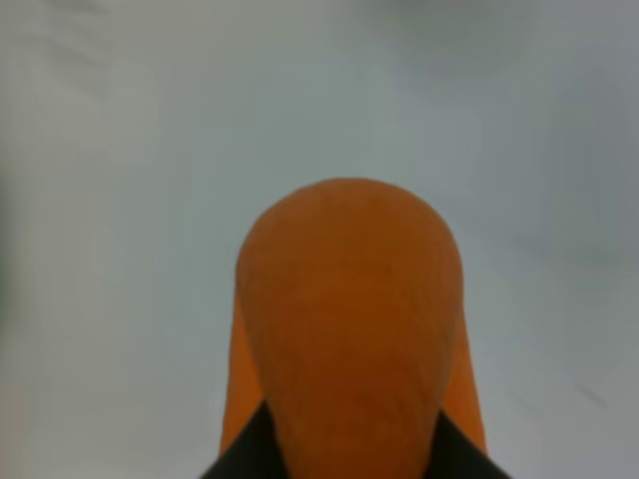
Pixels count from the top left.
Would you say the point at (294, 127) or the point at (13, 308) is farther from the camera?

The point at (13, 308).

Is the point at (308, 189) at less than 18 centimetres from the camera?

No.

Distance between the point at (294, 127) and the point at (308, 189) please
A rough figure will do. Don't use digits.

Three centimetres.

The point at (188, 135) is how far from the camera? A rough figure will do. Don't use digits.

Thirty-four centimetres.

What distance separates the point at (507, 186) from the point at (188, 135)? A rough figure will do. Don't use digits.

Seventeen centimetres.

